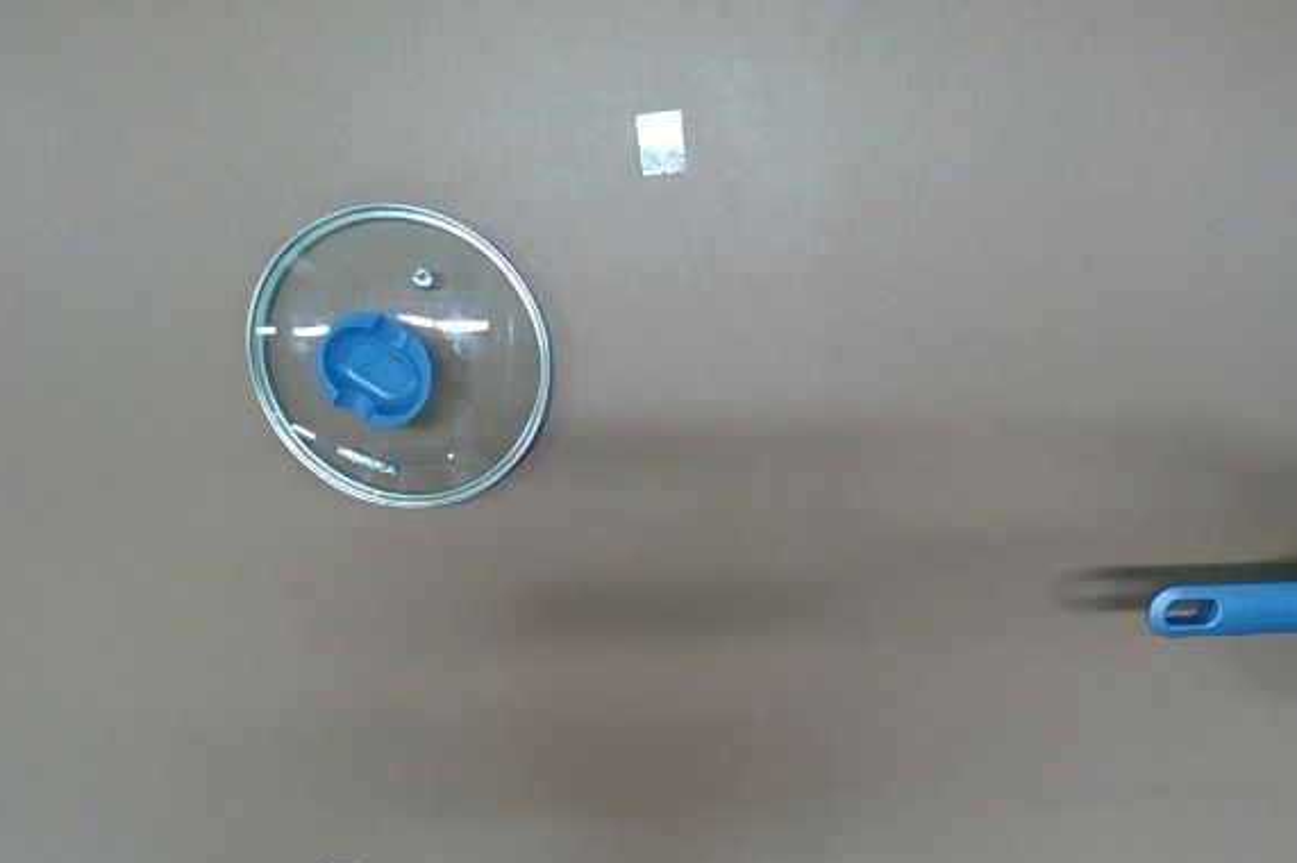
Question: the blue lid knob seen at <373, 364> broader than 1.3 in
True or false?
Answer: True

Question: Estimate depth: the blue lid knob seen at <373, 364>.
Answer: 473 mm.

